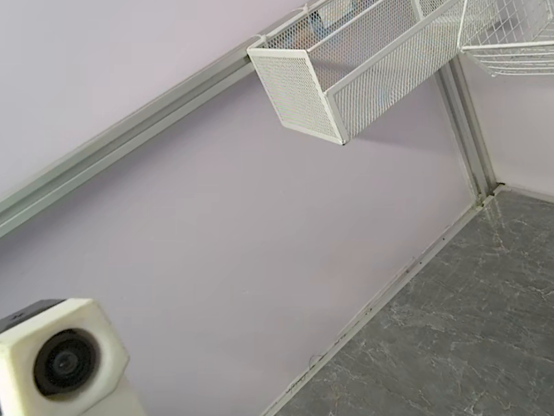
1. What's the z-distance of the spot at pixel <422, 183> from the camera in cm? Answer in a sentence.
From the viewpoint of this photo, the spot at pixel <422, 183> is 73.1 cm away.
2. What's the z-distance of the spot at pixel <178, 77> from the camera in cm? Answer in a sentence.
From the viewpoint of this photo, the spot at pixel <178, 77> is 55.5 cm away.
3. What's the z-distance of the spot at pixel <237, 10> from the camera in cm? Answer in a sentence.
From the viewpoint of this photo, the spot at pixel <237, 10> is 57.1 cm away.
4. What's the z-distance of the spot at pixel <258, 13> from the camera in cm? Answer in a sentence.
From the viewpoint of this photo, the spot at pixel <258, 13> is 58.2 cm away.
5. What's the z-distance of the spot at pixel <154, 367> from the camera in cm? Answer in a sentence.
From the viewpoint of this photo, the spot at pixel <154, 367> is 59.4 cm away.
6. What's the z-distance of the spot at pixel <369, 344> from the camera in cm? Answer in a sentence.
From the viewpoint of this photo, the spot at pixel <369, 344> is 63.1 cm away.
